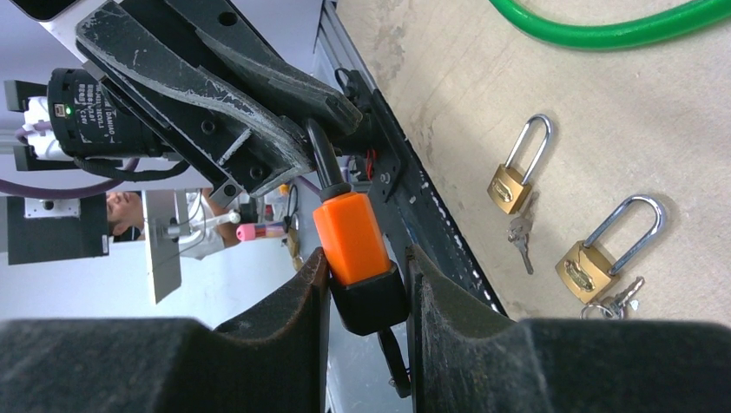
Input: Work out which of point 336,242 and point 599,213 is closer to the camera.
Output: Point 336,242
Input: How far off is point 86,238 from whoever took this picture in meters?
Output: 1.089 metres
Input: What is the depth value of point 667,311 in meters?
Output: 0.191 metres
Input: Report the point-to-point distance between point 86,238 and point 364,142. Answer in meters.
Output: 1.023 metres
Input: In this picture, how far from the camera is point 211,380 in meters?
Output: 0.039 metres
Input: How far back from the lens is point 364,142 in meters?
Output: 0.479 metres
Input: distance camera point 191,41
Answer in meters.
Output: 0.165 metres
